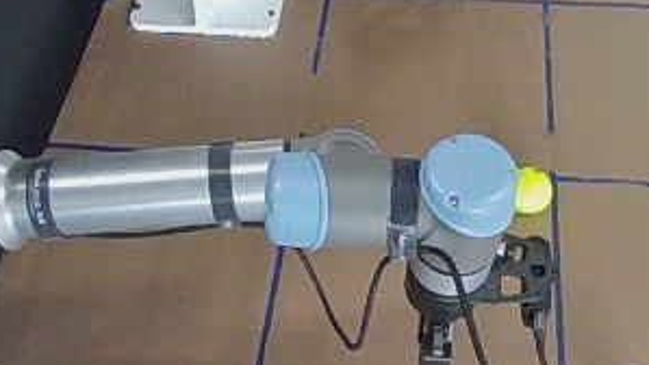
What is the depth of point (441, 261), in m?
0.659
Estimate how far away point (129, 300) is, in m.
1.117
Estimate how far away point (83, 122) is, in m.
1.297
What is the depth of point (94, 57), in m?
1.380
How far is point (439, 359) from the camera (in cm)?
75.8
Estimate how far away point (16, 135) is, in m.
1.354
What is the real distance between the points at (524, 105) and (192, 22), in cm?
59.9
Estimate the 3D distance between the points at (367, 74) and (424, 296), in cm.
69.5
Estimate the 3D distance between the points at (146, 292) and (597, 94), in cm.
77.8
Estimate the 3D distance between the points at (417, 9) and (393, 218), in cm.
90.8
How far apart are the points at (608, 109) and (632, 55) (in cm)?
14.1
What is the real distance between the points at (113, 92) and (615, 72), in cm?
84.5
